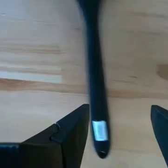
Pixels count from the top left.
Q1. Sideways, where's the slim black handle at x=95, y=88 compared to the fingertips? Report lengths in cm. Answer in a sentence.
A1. The TCP must translate sideways to align with the slim black handle at x=95, y=88, by 2.0 cm to the left.

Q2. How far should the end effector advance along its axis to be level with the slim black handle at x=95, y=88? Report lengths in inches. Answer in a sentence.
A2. The remaining forward travel before the fingers are even with the slim black handle at x=95, y=88 is 1.7 in.

